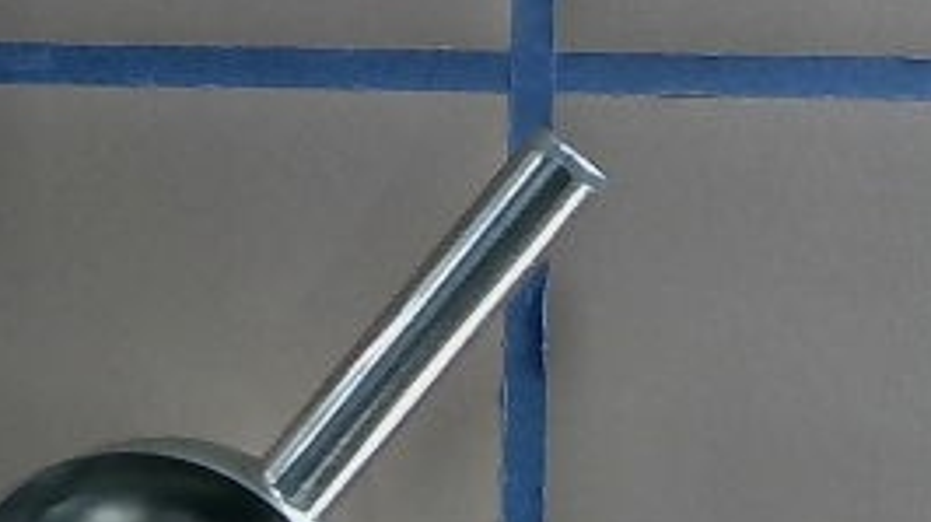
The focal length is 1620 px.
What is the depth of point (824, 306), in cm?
37.9
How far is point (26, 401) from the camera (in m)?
0.39
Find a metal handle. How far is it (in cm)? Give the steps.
Pixel: (544, 187)
Edges: (280, 498), (574, 151)
Apparent size = sqrt((574 - 280)^2 + (498 - 151)^2) = 455 px
Actual size ≈ 9.5 cm
Depth = focal length * actual size / apparent size = 1620 * 9.5 / 455 = 33.8 cm
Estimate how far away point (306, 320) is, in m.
0.39
